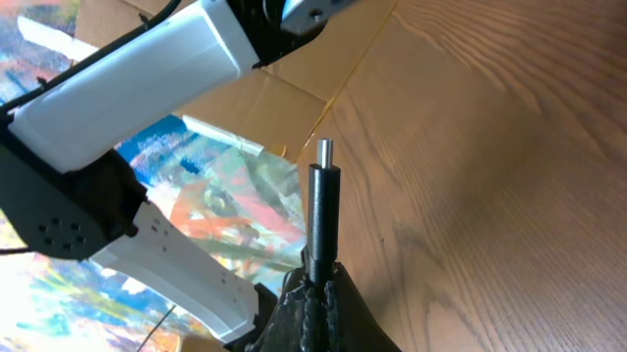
> Compute the depth of the spot at x=70, y=279 in camera coordinates. Tell me briefly.
Looks like 121.4 centimetres.
> does the spot at x=175, y=186 sit further than 68 centimetres away from the lens
yes
> Which one is less deep in the scene, the spot at x=361, y=220 or the spot at x=577, y=297? Tell me briefly.
The spot at x=577, y=297, by the look of it.
> Which lies at the greater depth: the spot at x=74, y=207 or the spot at x=525, y=87? Tell me briefly.
I'd go with the spot at x=525, y=87.
> What is the depth value of the spot at x=26, y=102? Tell me briefly.
Somewhere near 22.0 centimetres.
